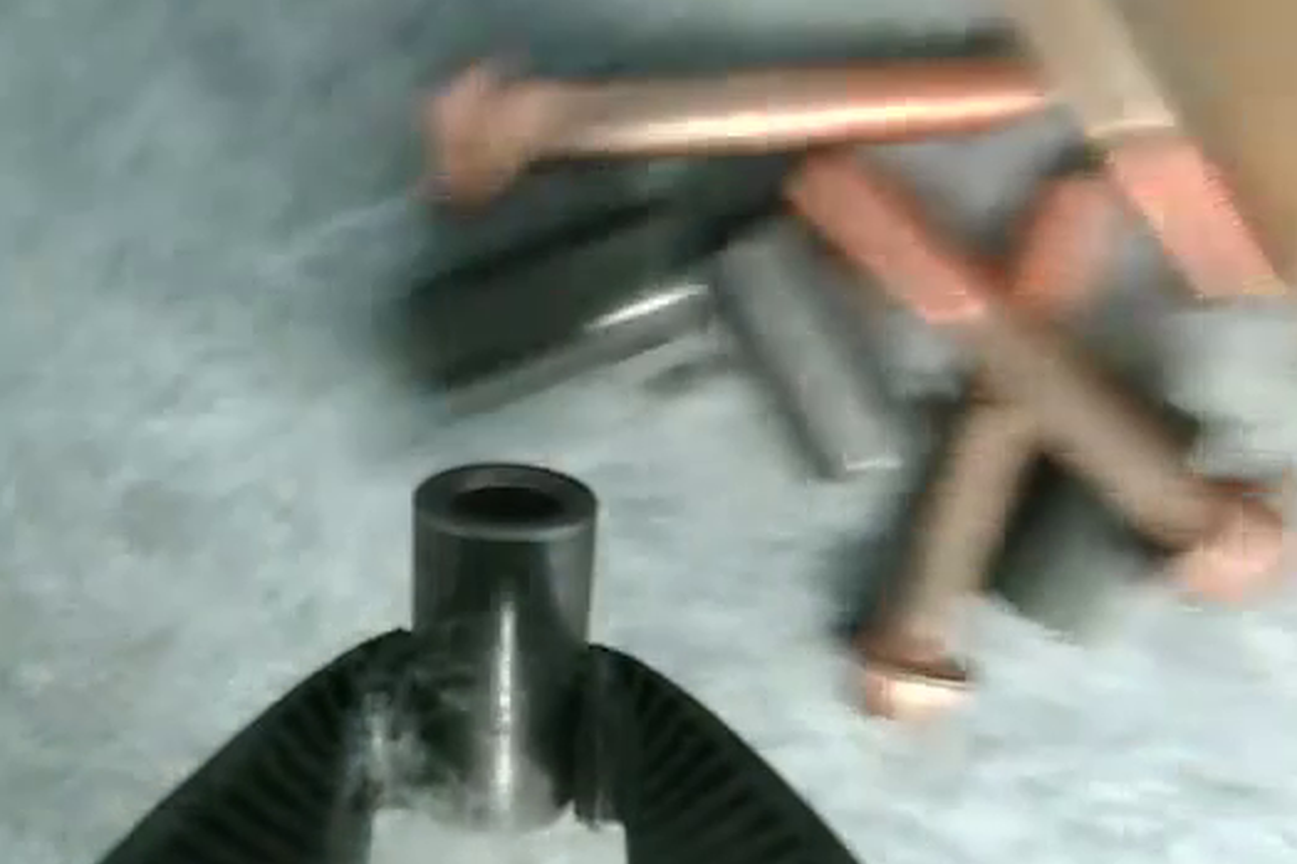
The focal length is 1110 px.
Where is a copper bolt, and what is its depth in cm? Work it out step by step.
Location: (498, 125)
Opposite edges: (431, 140), (992, 59)
Apparent span = sqrt((992 - 431)^2 + (140 - 59)^2) = 567 px
Actual span: about 6.9 cm
Distance = focal length * actual span / apparent span = 1110 * 6.9 / 567 = 13.5 cm
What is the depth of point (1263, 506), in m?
0.133
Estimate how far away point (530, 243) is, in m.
0.145
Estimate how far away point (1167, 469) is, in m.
0.133
